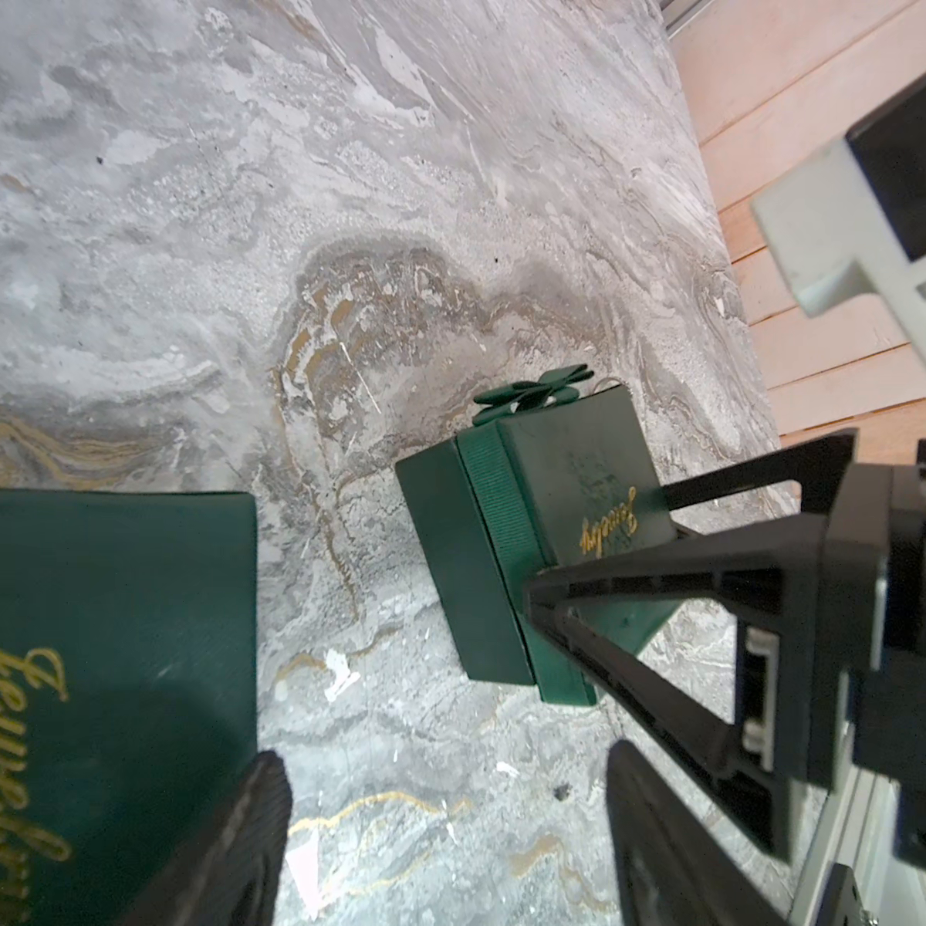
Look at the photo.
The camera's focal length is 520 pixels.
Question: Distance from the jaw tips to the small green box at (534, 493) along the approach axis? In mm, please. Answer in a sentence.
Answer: The axial distance from the jaws to the small green box at (534, 493) is 76 millimetres.

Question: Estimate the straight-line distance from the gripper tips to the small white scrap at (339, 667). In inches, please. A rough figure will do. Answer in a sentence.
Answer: The gap between the jaw tips and the small white scrap at (339, 667) is about 3 inches.

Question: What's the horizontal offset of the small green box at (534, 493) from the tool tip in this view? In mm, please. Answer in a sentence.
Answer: The left-right offset of the small green box at (534, 493) with respect to the end effector is 27 millimetres right.

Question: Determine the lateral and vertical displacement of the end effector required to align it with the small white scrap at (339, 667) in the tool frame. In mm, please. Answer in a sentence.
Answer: The alignment correction needed for the small white scrap at (339, 667) in gripper coordinates is 33 millimetres left and 34 millimetres down.

